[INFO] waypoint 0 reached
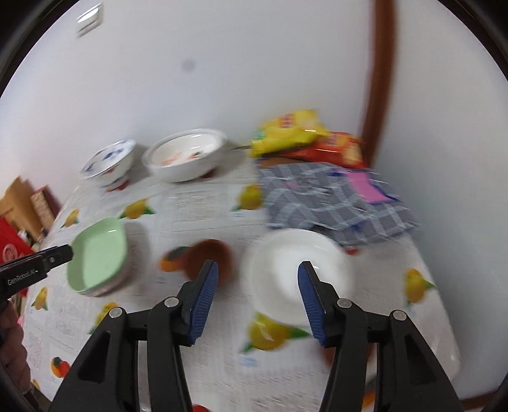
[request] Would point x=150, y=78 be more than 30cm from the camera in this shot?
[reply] yep
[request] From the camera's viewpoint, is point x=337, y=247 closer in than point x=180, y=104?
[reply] yep
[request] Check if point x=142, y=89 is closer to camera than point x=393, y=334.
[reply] nope
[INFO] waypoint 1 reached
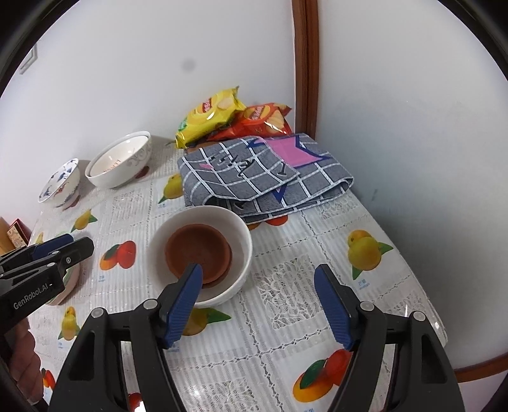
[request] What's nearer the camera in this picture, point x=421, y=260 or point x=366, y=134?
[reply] point x=421, y=260
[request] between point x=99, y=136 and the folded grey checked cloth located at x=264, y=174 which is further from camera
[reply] point x=99, y=136
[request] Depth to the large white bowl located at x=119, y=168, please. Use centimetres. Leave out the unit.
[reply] 32.2
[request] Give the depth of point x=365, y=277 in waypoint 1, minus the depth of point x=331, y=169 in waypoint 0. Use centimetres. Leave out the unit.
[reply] -14.1
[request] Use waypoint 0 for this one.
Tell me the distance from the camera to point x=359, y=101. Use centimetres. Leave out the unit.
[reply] 46.9
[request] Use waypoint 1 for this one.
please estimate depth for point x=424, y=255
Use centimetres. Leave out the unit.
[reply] 29.6
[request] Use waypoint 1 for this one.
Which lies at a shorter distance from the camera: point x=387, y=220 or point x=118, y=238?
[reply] point x=118, y=238
